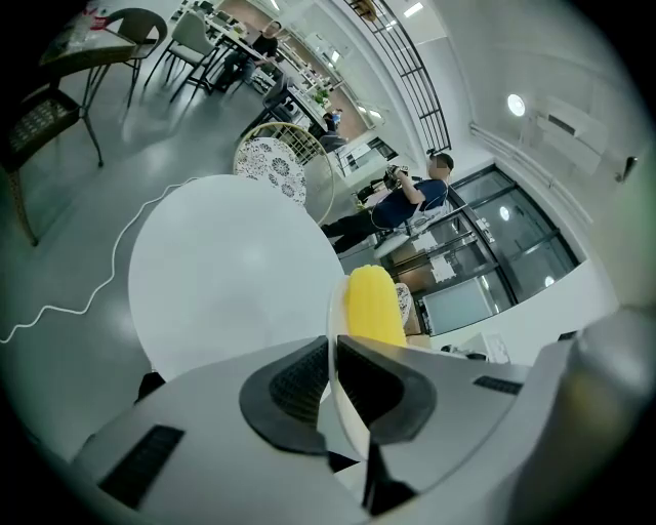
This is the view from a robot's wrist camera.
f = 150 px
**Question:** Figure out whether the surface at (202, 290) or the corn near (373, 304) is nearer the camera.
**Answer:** corn near (373, 304)

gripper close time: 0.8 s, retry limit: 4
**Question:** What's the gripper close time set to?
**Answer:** The gripper close time is 0.8 s.

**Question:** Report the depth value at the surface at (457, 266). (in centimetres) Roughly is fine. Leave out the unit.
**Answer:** 302

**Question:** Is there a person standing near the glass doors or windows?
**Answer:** Yes, one is.

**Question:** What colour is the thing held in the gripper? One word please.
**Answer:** Yellow

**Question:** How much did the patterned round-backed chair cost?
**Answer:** Can't tell from the photo.

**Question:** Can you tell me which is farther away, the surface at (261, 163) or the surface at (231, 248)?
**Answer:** surface at (261, 163)

